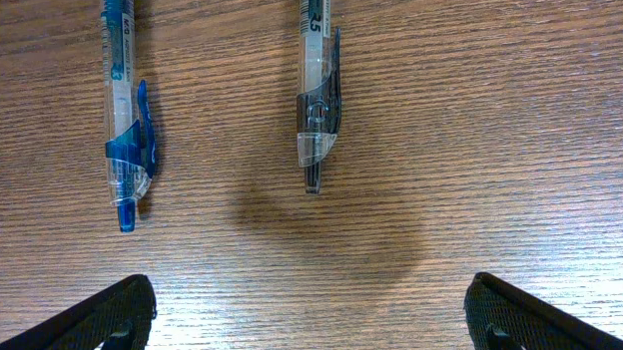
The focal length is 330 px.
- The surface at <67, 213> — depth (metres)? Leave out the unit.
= 0.131
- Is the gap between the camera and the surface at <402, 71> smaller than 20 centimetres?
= yes
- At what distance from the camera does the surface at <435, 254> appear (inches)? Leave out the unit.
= 4.4
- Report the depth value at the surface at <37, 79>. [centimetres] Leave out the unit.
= 12.9
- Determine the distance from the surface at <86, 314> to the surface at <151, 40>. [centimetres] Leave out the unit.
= 9.7
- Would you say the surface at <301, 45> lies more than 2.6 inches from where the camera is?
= yes
